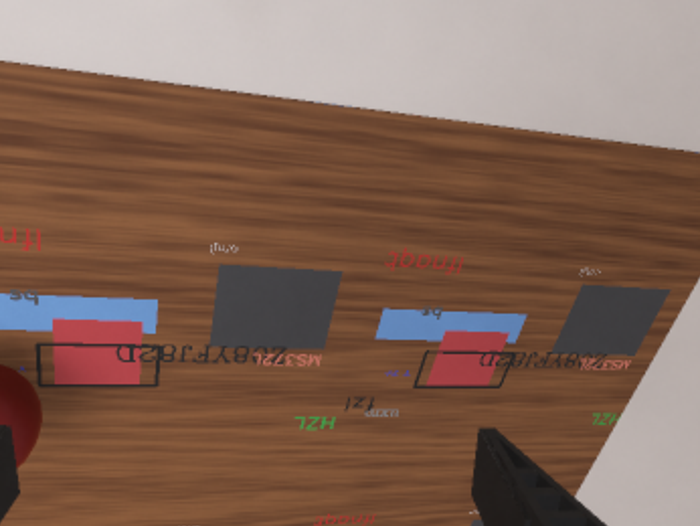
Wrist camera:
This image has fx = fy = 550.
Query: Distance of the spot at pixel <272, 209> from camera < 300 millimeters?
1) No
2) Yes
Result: 2) Yes
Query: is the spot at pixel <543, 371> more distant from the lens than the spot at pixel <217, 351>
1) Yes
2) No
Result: 1) Yes
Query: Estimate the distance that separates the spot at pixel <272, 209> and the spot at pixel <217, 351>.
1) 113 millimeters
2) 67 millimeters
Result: 2) 67 millimeters
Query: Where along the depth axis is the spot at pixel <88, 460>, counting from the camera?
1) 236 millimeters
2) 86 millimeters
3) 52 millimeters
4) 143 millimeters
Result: 1) 236 millimeters
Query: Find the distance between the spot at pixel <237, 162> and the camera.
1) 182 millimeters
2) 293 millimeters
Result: 1) 182 millimeters
